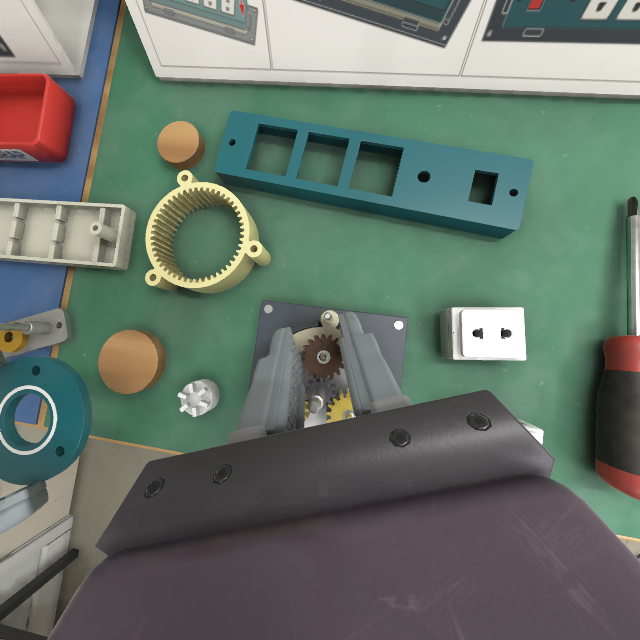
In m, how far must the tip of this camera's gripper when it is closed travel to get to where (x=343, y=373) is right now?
0.03

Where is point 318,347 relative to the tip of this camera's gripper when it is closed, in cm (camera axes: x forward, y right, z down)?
(0.1, 0.0, 0.5)

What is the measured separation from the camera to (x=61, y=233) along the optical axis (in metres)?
0.21

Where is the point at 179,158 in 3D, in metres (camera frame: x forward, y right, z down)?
(0.208, -0.119, -0.137)

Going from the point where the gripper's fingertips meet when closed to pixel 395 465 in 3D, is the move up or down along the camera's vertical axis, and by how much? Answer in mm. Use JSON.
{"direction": "down", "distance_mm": 18}

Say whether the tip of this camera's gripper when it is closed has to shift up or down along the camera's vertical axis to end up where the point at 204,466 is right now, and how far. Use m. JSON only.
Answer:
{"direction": "down", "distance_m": 0.025}

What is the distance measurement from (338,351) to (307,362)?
21 millimetres

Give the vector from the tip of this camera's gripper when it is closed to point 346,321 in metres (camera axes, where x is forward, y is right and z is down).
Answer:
(-0.019, 0.015, -0.012)

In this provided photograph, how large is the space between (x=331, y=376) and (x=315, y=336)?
0.03 metres

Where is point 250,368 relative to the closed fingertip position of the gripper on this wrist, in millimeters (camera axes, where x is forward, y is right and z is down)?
(46, -56, 27)

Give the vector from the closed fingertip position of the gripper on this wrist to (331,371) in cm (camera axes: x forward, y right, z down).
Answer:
(-0.1, 0.8, 2.0)

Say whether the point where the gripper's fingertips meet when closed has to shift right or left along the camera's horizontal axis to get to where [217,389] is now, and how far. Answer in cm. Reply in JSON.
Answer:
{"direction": "left", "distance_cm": 8.3}

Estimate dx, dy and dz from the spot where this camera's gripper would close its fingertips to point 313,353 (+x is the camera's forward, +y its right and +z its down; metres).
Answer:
(0.001, -0.004, 0.009)

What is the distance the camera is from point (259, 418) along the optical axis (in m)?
0.09

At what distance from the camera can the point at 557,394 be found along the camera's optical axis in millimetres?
178

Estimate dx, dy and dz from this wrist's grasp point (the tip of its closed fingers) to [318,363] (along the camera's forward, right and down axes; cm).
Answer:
(0.0, 0.0, 1.5)

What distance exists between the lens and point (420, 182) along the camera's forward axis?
0.598 ft

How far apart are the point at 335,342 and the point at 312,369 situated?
0.073ft

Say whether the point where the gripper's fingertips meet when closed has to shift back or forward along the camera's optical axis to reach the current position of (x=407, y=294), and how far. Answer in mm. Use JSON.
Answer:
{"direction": "forward", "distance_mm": 40}

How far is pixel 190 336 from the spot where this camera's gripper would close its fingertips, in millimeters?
121
